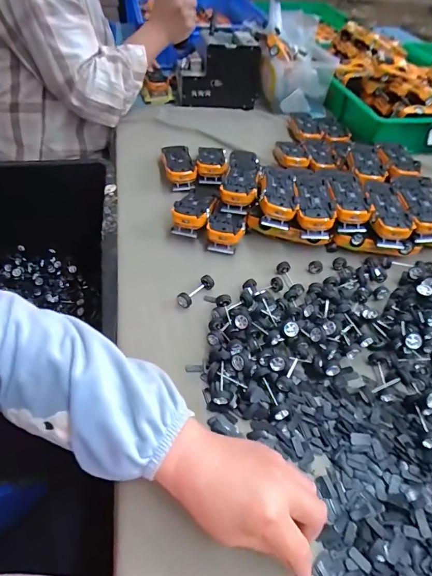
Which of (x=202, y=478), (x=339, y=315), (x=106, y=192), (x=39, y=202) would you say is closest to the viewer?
(x=202, y=478)

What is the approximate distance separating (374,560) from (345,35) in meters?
1.130

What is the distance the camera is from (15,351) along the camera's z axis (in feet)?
0.964

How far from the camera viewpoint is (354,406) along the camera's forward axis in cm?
39.8

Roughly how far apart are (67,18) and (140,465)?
70.9 centimetres

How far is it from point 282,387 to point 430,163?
1.887 feet

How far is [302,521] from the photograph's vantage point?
0.283 m

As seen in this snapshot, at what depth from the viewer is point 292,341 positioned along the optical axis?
1.407 ft

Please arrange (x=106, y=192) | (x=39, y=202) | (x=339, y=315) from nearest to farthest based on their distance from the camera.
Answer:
(x=339, y=315), (x=106, y=192), (x=39, y=202)

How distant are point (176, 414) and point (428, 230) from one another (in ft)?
1.496

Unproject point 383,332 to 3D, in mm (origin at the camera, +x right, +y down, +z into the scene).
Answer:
(204, 54, 456)

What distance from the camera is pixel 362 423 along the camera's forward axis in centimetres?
38.4

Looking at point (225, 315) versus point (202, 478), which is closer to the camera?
point (202, 478)

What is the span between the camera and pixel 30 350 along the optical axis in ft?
0.967

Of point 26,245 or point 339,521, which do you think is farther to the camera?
point 26,245

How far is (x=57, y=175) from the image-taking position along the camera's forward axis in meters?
0.702

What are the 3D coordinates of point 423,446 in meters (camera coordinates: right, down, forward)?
(0.205, 0.156, 0.369)

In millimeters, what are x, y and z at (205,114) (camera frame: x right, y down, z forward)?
(-23, -401, 868)

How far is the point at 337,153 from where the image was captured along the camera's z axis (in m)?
0.714

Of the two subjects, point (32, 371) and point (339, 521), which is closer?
point (32, 371)

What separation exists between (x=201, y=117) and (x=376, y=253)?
52.8 centimetres

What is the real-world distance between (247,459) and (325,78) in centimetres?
89.9

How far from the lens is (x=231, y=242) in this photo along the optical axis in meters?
0.540
